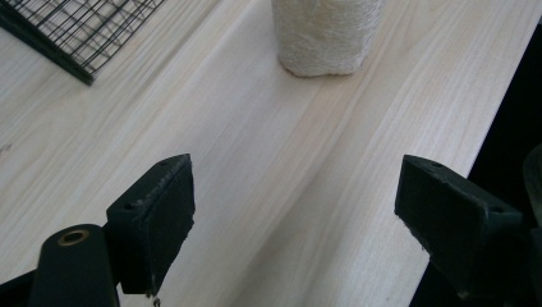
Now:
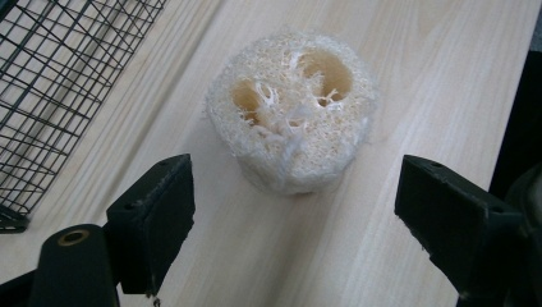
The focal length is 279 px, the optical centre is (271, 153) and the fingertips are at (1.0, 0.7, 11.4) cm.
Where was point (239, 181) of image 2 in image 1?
[274, 67]
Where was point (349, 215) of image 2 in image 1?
[371, 101]
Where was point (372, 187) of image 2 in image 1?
[396, 79]
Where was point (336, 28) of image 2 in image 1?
out of view
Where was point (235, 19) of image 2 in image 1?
out of view
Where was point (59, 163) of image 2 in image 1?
[125, 38]
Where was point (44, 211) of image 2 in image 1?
[106, 74]
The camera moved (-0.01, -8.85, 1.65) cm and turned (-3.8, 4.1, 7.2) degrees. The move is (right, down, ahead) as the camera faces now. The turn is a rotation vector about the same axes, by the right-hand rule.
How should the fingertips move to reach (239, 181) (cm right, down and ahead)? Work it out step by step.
Same point in image 1: (274, 67)
Lens distortion: small
With the camera's turn undone = (274, 67) rotated by (3.8, -4.1, -7.2) degrees = (242, 48)
Parallax in y = 48 − 181 = -133 px
Pixels from centre = 48 − 153 = -105 px
Depth = (focal length × move down − pixels from centre × move ahead) ÷ parallax = (279 × (-8.85) − (-105) × 1.65) ÷ (-133) = (-2469.15 − (-173.25)) ÷ (-133) = -2295.9 ÷ (-133) = 17.3 cm
Right of the camera = (x − centre x) × depth ÷ focal length = (239 − 271) × 17.3 ÷ 279 = -2.0 cm
Down from the camera = (y − centre y) × depth ÷ focal length = (181 − 153) × 17.3 ÷ 279 = 1.7 cm
From the fingertips = (right, down, depth) − fingertips = (-2.0, 1.7, 17.3) − (1.0, 0.7, 11.4) = (-3.0, 1.0, 5.9) cm
Between the fingers? no
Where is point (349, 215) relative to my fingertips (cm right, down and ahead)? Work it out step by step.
Same point in image 1: (371, 101)
Lens distortion: small
With the camera's turn undone = (371, 101) rotated by (3.8, -4.1, -7.2) degrees = (342, 72)
Parallax in y = 72 − 215 = -143 px
Pixels from centre = 72 − 153 = -81 px
Depth = (focal length × move down − pixels from centre × move ahead) ÷ parallax = (279 × (-8.85) − (-81) × 1.65) ÷ (-143) = (-2469.15 − (-133.65)) ÷ (-143) = -2335.5 ÷ (-143) = 16.3 cm
Right of the camera = (x − centre x) × depth ÷ focal length = (349 − 271) × 16.3 ÷ 279 = 4.6 cm
Down from the camera = (y − centre y) × depth ÷ focal length = (215 − 153) × 16.3 ÷ 279 = 3.6 cm
From the fingertips = (right, down, depth) − fingertips = (4.6, 3.6, 16.3) − (1.0, 0.7, 11.4) = (3.6, 2.9, 4.9) cm
Between the fingers? no
